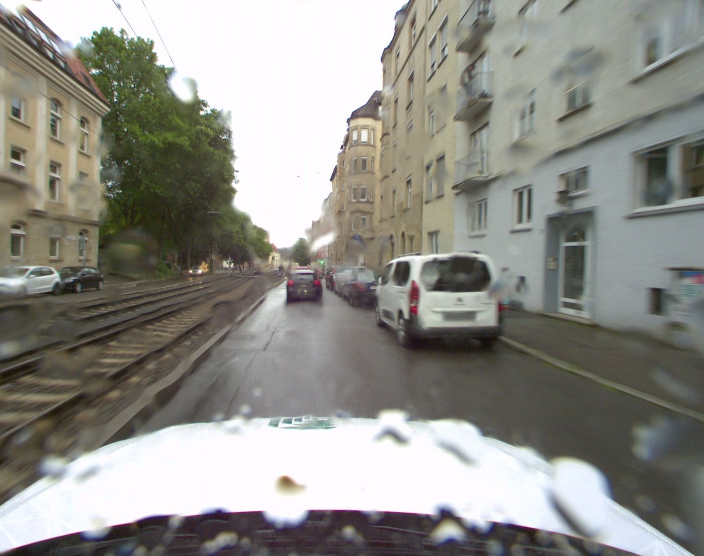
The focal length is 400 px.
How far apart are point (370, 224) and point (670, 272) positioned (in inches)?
1616

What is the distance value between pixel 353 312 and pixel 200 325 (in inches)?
207

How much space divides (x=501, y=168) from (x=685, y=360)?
8950 millimetres

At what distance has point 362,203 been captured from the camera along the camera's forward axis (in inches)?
1860

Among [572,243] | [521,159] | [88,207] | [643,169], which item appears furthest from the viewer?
[88,207]

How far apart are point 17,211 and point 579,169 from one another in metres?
26.3

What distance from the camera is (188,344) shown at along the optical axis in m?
7.62

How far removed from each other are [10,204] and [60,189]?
5089 mm

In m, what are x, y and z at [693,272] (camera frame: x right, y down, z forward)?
(5.38, -0.11, 7.35)

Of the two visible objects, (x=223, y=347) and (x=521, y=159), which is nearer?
(x=223, y=347)

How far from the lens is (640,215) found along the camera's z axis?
8.81m

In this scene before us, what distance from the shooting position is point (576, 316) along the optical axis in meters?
10.8

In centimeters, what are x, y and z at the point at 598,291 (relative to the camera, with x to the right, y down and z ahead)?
(539, 28, 995)

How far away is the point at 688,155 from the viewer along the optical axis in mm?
8891

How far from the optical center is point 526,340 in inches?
311

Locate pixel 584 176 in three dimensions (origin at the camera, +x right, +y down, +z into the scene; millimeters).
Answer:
(5492, -2434, 10605)

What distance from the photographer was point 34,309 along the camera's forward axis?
36.2 feet

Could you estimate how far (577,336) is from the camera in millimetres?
8472

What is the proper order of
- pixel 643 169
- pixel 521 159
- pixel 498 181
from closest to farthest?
1. pixel 643 169
2. pixel 521 159
3. pixel 498 181

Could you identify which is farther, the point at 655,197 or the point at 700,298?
the point at 655,197

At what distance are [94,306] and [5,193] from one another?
13.6m

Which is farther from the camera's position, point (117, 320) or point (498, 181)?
point (498, 181)

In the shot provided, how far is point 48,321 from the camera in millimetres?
10004
